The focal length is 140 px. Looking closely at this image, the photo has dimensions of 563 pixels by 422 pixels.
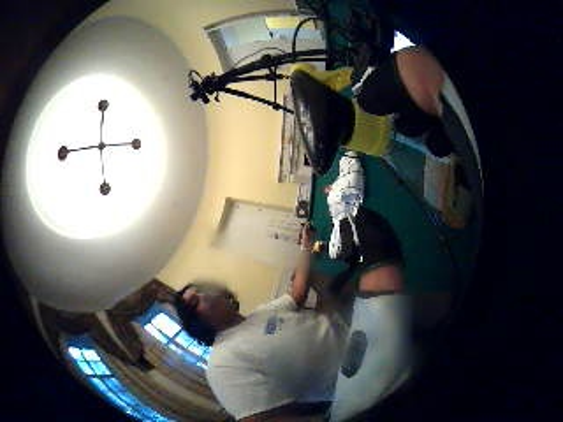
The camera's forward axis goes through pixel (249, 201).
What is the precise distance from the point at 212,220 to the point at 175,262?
5.160 ft

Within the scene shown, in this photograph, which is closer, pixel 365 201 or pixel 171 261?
pixel 365 201

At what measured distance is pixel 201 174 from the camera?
4089mm

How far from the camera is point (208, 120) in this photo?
3.83 meters

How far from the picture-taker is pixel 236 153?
3.77m

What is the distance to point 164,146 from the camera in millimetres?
2991

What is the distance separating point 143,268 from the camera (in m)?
2.44

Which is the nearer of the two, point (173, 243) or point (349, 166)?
point (349, 166)

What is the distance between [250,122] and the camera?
343.8 centimetres

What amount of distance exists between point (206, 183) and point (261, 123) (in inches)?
95.81

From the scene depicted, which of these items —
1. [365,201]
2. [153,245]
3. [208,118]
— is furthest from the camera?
[208,118]

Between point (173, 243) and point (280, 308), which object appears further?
point (173, 243)

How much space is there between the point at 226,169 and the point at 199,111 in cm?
215.7

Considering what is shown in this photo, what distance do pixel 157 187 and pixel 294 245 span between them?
3.66 metres

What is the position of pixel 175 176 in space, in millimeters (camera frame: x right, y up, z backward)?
(-2004, 682, -3357)

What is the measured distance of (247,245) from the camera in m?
3.32

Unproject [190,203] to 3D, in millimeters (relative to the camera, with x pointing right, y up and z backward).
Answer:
(-1732, -36, -3842)

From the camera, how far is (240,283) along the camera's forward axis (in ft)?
8.71

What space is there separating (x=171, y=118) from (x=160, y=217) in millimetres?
2649

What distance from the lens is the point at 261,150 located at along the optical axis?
353.1cm

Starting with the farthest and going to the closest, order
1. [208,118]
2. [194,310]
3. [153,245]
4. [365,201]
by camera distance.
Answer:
[208,118] > [153,245] > [194,310] > [365,201]

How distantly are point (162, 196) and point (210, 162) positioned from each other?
1774 mm

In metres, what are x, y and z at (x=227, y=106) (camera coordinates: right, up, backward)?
(-0.646, 2.872, -3.522)
